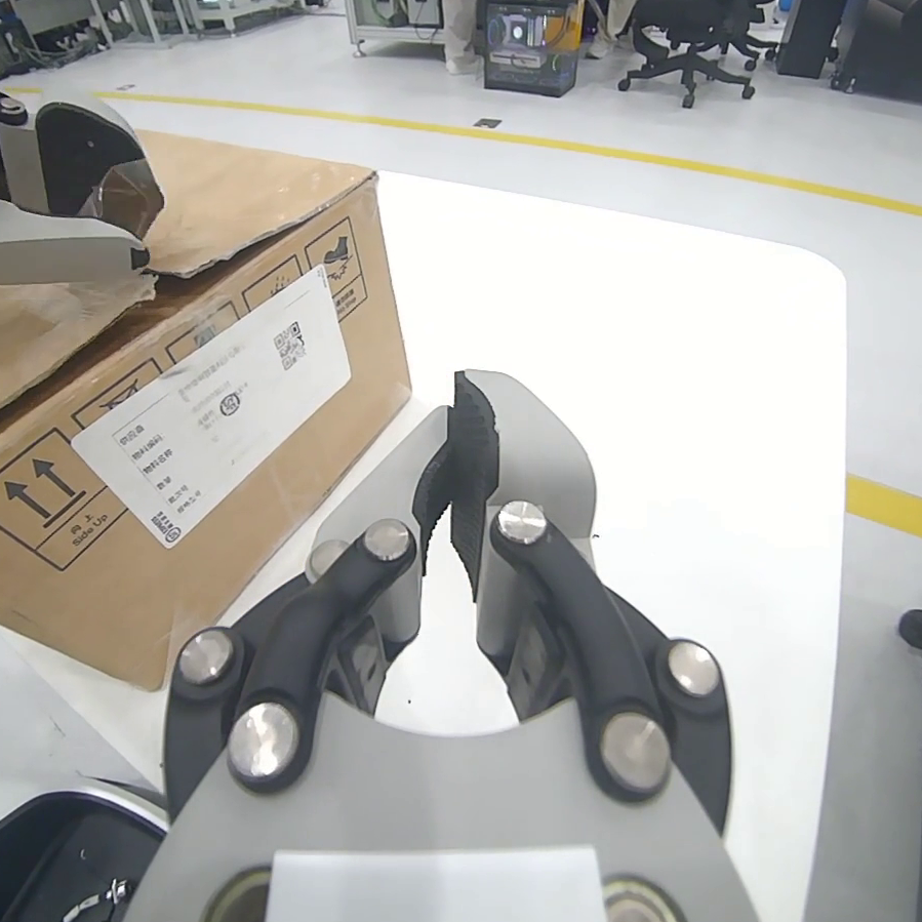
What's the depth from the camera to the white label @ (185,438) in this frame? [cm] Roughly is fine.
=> 21 centimetres
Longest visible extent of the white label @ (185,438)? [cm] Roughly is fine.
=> 13 centimetres
